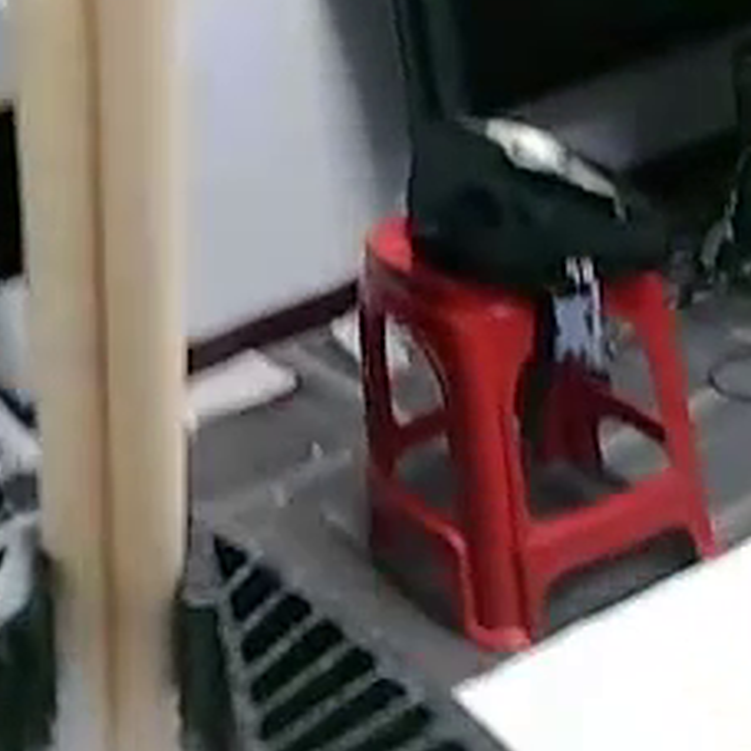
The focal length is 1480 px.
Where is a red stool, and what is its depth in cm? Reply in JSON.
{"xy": [479, 334], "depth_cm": 158.8}
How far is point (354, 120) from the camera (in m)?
2.461
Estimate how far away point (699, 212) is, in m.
2.672
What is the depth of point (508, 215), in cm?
154.4
